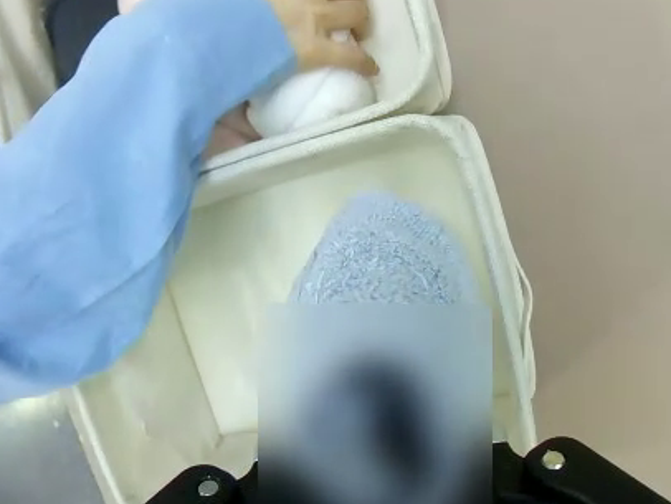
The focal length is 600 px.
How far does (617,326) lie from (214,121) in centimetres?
31.6

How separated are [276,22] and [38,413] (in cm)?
191.7

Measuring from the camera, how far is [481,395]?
0.349 feet

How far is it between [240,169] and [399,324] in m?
0.22

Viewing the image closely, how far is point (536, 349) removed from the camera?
1.396 ft

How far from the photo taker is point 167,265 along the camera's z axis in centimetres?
30.0

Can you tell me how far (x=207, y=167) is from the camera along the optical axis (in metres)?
0.31

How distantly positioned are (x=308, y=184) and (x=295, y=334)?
34.1 cm

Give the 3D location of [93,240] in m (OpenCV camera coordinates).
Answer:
(-0.116, -0.005, 0.271)

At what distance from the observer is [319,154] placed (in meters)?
0.30

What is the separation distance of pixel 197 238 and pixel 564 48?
12.46 inches

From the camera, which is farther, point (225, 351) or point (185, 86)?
point (225, 351)

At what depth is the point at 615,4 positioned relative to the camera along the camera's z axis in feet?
1.20

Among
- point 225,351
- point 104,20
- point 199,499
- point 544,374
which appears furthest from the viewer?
point 225,351

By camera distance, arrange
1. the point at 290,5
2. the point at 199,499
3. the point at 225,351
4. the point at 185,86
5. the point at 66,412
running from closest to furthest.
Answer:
1. the point at 199,499
2. the point at 185,86
3. the point at 290,5
4. the point at 225,351
5. the point at 66,412

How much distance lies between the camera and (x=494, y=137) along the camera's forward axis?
0.41 metres

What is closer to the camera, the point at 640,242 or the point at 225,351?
the point at 640,242

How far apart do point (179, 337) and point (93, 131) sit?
26.0cm

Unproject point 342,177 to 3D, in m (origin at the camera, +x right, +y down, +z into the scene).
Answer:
(0.006, -0.054, 0.436)

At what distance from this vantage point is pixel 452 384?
0.10m

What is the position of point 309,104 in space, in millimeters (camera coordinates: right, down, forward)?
(-15, -84, 337)

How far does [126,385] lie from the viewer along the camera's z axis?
0.42m

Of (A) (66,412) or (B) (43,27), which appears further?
(A) (66,412)
